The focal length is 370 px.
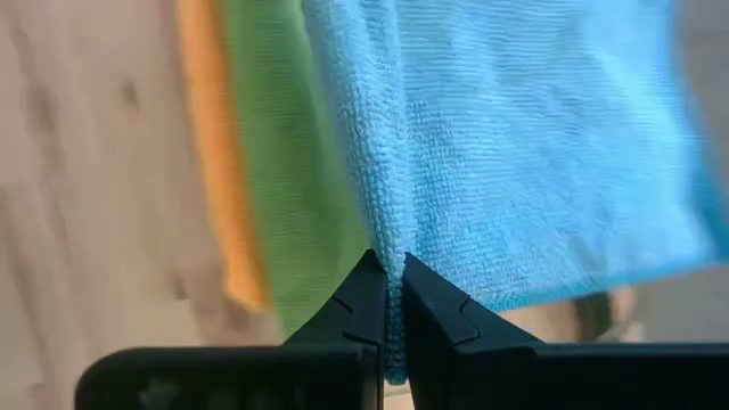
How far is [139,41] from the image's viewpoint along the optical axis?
25.3 cm

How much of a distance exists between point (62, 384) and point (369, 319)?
341 mm

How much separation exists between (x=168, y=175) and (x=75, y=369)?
170 mm

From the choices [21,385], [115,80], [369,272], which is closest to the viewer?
[369,272]

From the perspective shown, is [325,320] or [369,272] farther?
[369,272]

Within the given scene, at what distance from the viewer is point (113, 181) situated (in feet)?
0.869

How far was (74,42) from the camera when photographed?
25.5cm

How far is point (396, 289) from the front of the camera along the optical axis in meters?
0.089

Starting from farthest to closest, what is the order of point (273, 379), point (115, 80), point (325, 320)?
point (115, 80), point (325, 320), point (273, 379)

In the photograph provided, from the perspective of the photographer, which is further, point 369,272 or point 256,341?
point 256,341

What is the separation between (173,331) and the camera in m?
0.276

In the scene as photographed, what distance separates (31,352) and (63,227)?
0.103 meters

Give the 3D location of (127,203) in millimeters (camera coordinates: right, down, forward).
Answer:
(-171, -1, 266)

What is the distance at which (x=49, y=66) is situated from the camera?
0.257 metres

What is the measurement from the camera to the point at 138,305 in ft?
0.900

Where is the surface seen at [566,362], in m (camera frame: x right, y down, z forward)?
(0.020, 0.015, 0.036)

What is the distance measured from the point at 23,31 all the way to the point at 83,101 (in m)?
0.061

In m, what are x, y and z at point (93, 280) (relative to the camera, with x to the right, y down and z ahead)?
(-0.201, 0.057, 0.274)

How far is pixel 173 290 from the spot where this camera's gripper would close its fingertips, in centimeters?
22.6

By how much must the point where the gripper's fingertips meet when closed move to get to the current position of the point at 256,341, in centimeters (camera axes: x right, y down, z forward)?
(-8.9, 8.3, 16.5)

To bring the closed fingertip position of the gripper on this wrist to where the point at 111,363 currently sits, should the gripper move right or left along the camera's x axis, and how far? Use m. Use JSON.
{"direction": "left", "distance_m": 0.034}

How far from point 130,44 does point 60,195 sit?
4.74 inches

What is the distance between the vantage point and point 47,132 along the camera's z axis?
0.263 metres

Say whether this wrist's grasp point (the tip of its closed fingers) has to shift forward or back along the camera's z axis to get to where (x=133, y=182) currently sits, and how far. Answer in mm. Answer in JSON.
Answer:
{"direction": "forward", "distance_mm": 155}

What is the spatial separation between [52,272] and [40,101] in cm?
12.5

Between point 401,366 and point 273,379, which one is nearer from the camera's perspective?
point 273,379

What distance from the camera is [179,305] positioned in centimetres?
27.3
